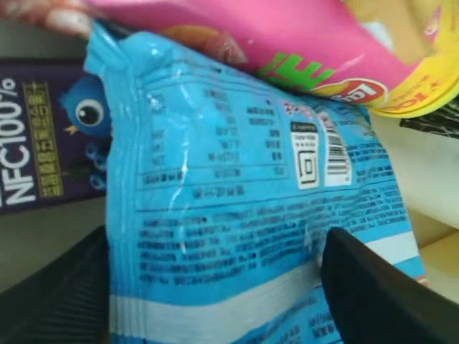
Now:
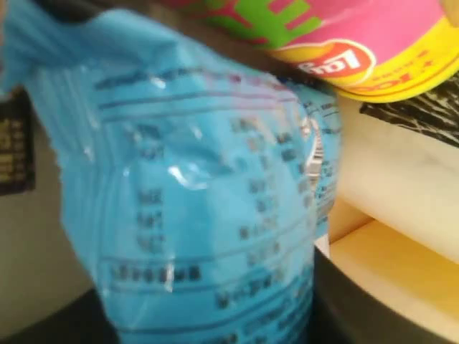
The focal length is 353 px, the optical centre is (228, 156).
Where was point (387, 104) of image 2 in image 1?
[420, 117]
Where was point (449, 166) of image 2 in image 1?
out of view
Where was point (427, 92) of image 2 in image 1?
[446, 103]
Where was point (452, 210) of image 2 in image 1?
out of view
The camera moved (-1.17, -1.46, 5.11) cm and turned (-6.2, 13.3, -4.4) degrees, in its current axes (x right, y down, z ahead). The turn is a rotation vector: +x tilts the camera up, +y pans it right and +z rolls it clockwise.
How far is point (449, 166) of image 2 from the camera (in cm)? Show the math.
In image 1: out of view, so can't triangulate
Depth by eye ~ 13.9 cm
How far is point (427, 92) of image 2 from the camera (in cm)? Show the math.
In image 1: (446, 103)
Lens distortion: small
With the camera's turn undone = (446, 103) rotated by (6.2, -13.3, 4.4) degrees = (353, 83)
Shift in x = 353 - 427 = -74 px
Pixels from centre = 353 - 228 = 125 px
Depth = (focal length * move right - pixels from centre * move ahead) / shift = (353 * (-1.17) - 125 * 5.11) / (-74) = (-413.01 - 638.75) / (-74) = -1051.76 / (-74) = 14.2 cm
